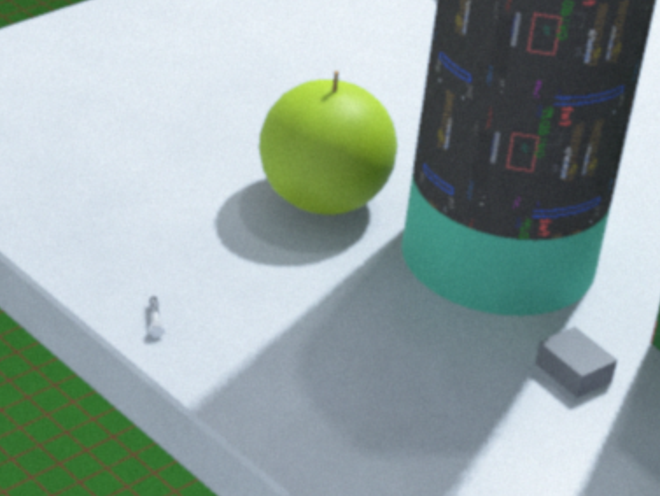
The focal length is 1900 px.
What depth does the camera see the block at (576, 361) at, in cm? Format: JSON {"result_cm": 77.5}
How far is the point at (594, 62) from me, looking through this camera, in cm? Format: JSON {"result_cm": 74.6}
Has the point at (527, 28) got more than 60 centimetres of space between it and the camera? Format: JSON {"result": true}
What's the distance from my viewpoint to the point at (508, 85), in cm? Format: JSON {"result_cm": 75.1}
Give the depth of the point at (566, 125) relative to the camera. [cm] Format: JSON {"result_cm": 76.0}
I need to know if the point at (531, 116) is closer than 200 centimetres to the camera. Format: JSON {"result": true}
